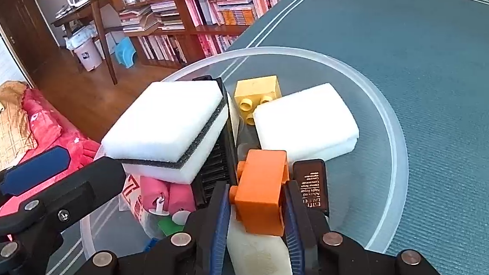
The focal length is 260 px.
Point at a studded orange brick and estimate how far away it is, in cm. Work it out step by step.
Position in the image: (262, 195)
Opposite edges: (231, 189), (283, 194)
Size in the image = sqrt((283 - 231)^2 + (194 - 189)^2) = 52 px
Actual size: about 2.3 cm
Distance from the camera = focal length * actual size / size in the image = 260 * 2.3 / 52 = 11.5 cm
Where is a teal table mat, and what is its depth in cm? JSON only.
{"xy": [471, 102], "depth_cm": 16.2}
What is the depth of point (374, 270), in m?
0.065
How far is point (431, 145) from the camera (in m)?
0.153
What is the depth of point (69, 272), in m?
0.153
